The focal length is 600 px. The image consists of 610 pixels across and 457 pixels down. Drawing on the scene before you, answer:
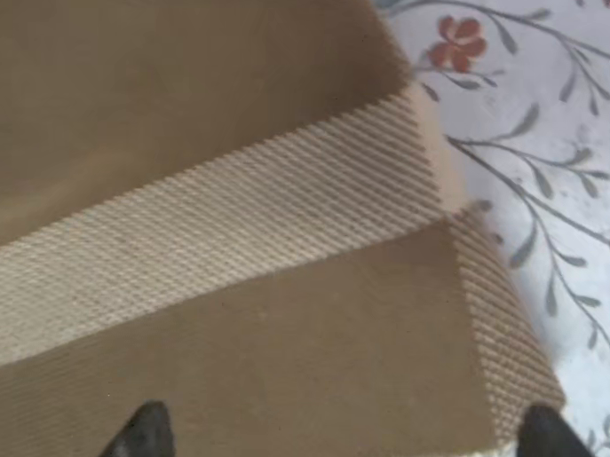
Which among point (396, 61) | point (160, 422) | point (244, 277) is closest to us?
point (160, 422)

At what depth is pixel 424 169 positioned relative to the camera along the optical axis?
0.493 feet

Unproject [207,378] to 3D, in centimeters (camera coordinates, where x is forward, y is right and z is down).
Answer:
(18.0, -2.6, 3.7)

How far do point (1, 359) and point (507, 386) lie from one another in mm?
143

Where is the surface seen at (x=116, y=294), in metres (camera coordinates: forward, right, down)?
(0.178, -0.052, 0.015)

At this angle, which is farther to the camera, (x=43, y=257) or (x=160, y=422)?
(x=43, y=257)

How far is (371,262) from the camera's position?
6.26 inches

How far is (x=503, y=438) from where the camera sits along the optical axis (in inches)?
6.26

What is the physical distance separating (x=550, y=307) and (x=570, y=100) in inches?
2.17

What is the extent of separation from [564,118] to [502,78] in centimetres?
2.0

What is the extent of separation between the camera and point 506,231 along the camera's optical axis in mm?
170

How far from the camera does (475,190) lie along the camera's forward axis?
169mm

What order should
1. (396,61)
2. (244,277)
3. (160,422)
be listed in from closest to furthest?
(160,422)
(396,61)
(244,277)

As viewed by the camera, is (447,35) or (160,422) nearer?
(160,422)

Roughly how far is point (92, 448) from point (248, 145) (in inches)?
3.83

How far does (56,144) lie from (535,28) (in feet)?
0.44

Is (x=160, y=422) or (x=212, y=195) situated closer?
(x=160, y=422)

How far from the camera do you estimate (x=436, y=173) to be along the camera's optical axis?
15.1 cm

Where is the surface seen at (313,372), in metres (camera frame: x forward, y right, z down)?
(0.172, 0.003, 0.034)

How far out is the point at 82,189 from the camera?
0.17 m

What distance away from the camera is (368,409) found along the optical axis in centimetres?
17.0

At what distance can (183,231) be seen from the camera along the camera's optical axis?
6.64 inches

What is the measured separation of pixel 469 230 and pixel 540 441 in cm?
6.7
